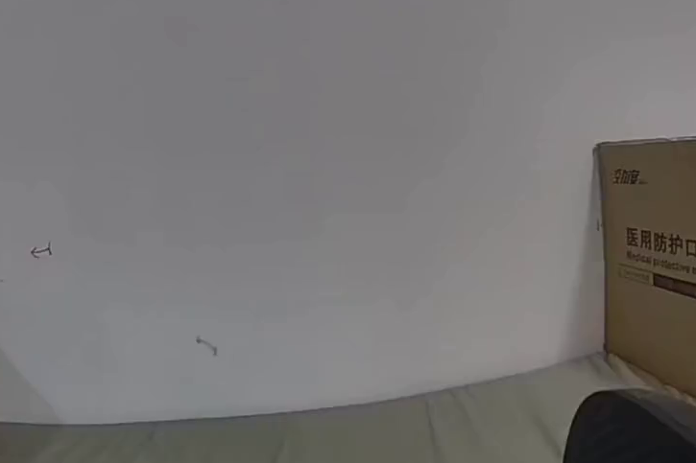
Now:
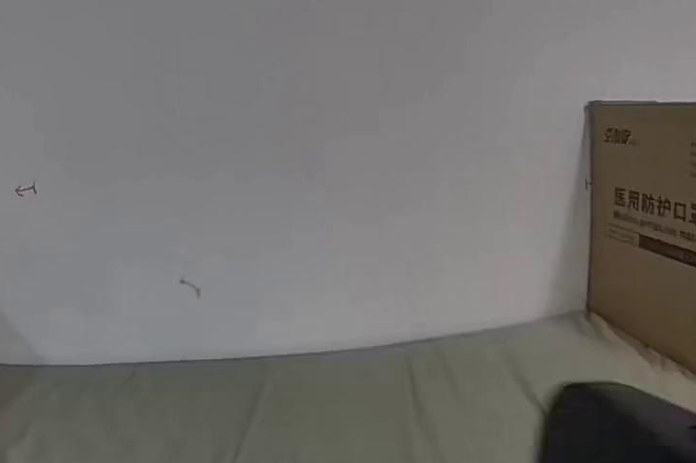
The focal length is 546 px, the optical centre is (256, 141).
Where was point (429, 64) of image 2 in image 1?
[437, 116]
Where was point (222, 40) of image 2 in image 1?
[232, 101]
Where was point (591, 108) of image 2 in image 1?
[600, 151]
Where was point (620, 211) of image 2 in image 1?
[633, 251]
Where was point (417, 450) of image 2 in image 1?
out of view
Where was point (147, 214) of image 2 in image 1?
[162, 273]
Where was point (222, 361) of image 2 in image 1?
[240, 418]
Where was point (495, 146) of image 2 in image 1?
[506, 193]
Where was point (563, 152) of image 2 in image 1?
[573, 196]
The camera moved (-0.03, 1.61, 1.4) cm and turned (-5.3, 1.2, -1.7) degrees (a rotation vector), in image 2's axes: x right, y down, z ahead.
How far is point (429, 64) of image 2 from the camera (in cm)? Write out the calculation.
Same point in image 1: (437, 116)
Lens distortion: small
Corrected for the turn = (437, 116) rotated by (5.3, -1.2, 1.7) degrees = (427, 71)
Shift in y = 71 - 64 = 7 px, too small to triangulate
Depth by eye ≈ 109.9 cm
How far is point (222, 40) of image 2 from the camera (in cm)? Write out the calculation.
Same point in image 1: (232, 101)
Lens distortion: small
Corrected for the turn = (232, 101) rotated by (5.3, -1.2, 1.7) degrees = (222, 49)
Shift in y = 49 - 40 = 9 px, too small to triangulate
Depth by eye ≈ 108.0 cm
